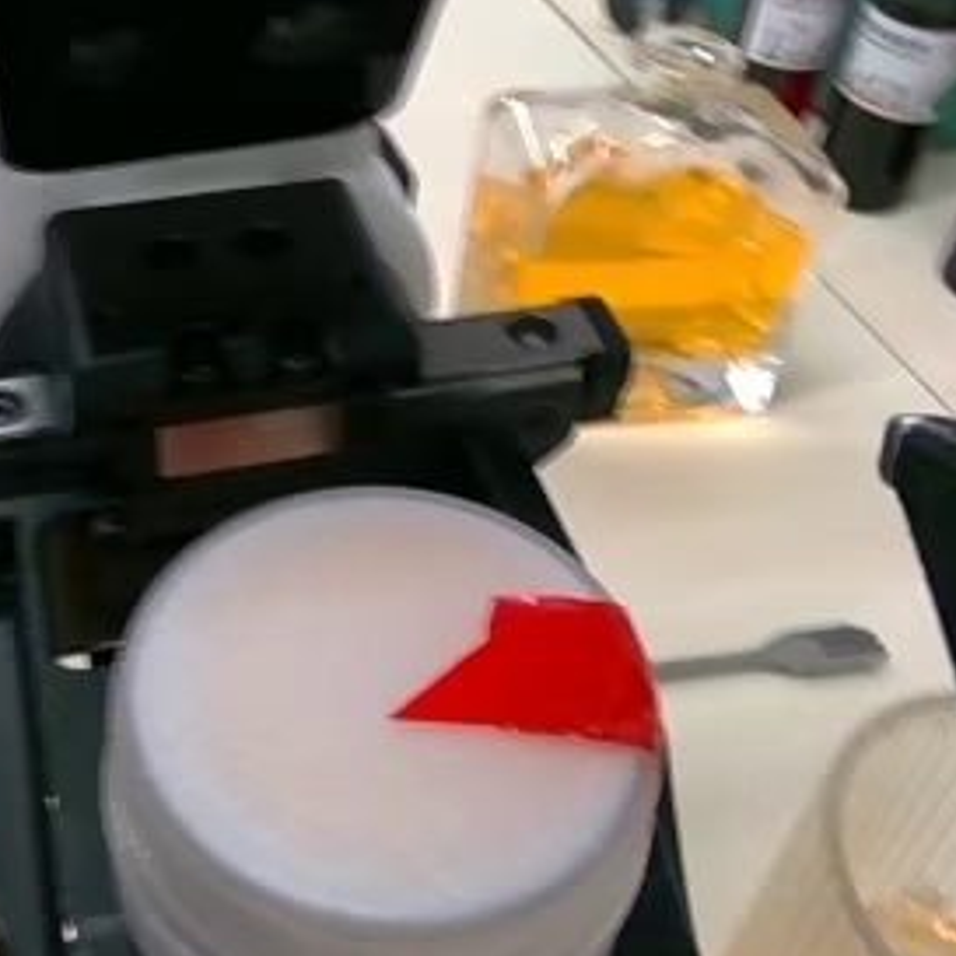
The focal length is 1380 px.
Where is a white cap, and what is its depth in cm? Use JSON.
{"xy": [383, 898], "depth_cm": 8.6}
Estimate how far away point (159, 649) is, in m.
0.099
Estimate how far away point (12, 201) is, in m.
0.143
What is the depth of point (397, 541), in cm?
10.8
